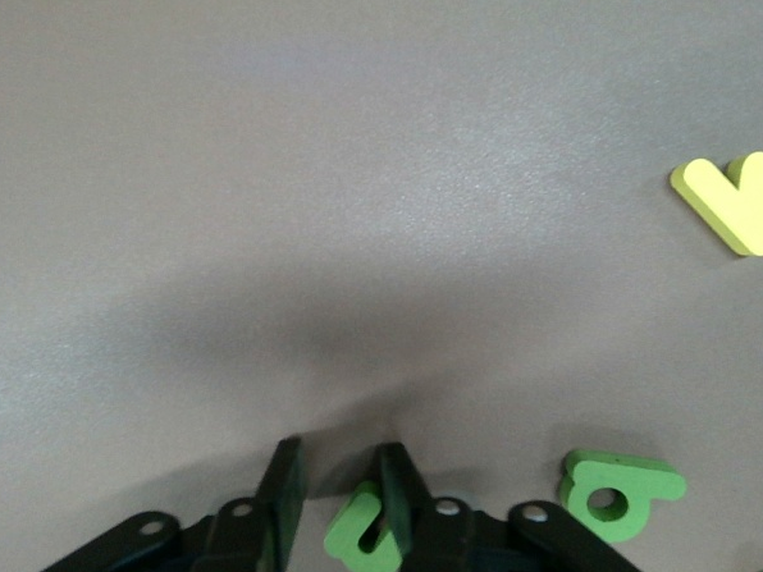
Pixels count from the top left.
Question: What planar move lines the claw up with the green letter at <365, 538>, no forward motion? Reply in plain English.
Answer: Slide 0.007 m right and 0.014 m down.

